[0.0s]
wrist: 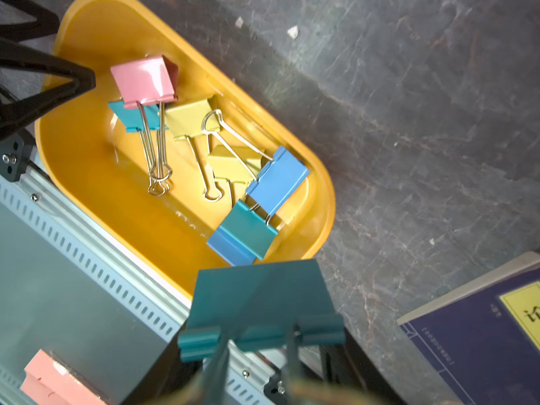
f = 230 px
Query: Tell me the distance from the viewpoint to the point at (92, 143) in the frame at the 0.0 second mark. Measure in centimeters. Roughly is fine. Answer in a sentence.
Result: The camera is 23 cm from the point at (92, 143) in the frame at the 0.0 second mark.
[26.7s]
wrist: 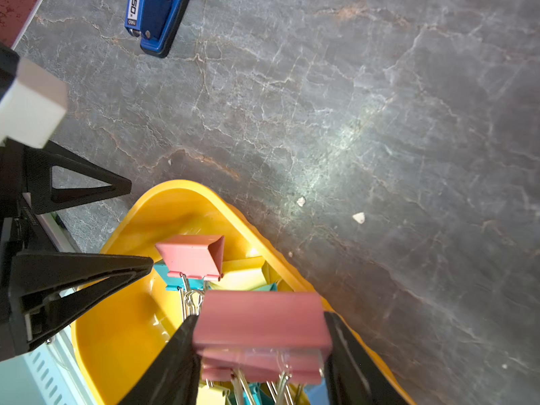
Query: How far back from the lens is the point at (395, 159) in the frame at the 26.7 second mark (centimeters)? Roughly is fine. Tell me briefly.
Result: About 19 cm from the camera.
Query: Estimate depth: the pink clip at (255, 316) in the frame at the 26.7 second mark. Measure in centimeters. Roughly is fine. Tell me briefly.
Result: 8 cm.
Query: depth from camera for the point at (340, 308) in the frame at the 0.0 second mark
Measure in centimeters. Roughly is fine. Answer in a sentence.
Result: The depth is 26 cm.
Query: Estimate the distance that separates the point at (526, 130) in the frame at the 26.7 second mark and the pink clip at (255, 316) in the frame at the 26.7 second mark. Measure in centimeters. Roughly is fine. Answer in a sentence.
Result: The distance is about 22 cm.
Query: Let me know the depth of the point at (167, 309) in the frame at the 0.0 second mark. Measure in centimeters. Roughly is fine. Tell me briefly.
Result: About 31 cm.
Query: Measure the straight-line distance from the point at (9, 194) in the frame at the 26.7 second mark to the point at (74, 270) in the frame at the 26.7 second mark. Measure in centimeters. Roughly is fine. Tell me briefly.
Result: 6 cm
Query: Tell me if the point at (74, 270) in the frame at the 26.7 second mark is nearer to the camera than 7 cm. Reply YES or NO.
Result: NO
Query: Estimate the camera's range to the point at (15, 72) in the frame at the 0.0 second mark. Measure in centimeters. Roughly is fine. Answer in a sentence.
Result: It's 25 cm away.
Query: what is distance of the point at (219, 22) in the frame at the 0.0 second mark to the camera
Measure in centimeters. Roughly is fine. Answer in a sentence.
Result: It's 20 cm away.
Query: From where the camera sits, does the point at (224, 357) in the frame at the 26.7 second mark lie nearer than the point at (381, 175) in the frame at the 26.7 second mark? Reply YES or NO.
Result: YES
